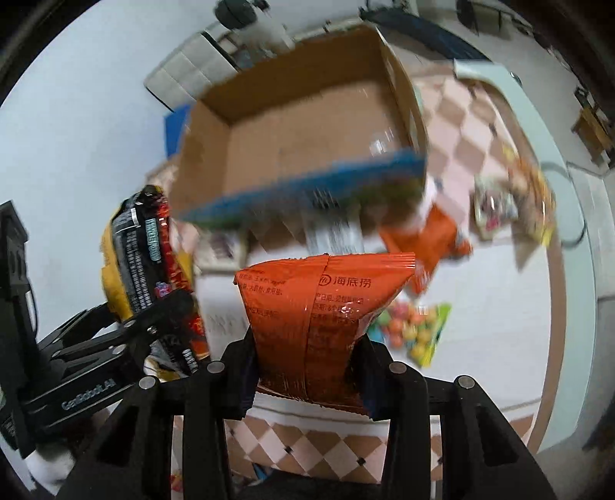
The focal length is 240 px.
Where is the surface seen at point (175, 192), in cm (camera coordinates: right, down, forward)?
(-19.8, -10.4, 30.9)

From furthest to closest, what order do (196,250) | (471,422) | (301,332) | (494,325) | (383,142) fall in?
1. (196,250)
2. (383,142)
3. (494,325)
4. (301,332)
5. (471,422)

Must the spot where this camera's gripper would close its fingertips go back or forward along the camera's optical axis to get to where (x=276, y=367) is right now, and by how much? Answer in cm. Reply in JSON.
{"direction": "back", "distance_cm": 3.5}

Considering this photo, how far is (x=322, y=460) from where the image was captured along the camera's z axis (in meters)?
0.267

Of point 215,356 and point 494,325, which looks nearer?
point 494,325

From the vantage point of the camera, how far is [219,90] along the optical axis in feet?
1.079

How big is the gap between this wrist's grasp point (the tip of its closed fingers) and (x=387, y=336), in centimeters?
16.4

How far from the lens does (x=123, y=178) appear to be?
67.1 centimetres

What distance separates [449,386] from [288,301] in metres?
0.070

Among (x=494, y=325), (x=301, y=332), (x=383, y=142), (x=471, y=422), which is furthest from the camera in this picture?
(x=383, y=142)

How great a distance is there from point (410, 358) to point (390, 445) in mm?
236

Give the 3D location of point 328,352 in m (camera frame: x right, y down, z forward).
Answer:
(0.008, 0.035, 0.085)

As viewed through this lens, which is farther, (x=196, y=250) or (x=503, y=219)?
(x=196, y=250)

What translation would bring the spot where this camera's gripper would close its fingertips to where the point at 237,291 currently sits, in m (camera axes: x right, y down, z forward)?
(-0.109, 0.013, 0.234)

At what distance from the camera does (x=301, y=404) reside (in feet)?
0.966

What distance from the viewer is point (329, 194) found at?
257 mm

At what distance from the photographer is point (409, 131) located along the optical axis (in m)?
0.258

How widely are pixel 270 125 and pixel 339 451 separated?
553 millimetres

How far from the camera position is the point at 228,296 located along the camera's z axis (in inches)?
14.56

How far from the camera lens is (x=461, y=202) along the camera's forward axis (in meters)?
0.245

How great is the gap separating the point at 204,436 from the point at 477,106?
455 millimetres

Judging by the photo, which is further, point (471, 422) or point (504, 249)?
point (504, 249)

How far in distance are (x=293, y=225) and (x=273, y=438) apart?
0.343 m

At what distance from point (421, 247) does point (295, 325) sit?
8.04 inches

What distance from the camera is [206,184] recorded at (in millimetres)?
371

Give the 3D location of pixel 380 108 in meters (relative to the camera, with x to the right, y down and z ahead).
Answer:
(0.116, -0.235, 0.298)

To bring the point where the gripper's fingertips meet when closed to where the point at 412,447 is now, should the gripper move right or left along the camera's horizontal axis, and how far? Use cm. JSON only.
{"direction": "right", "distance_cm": 2.5}
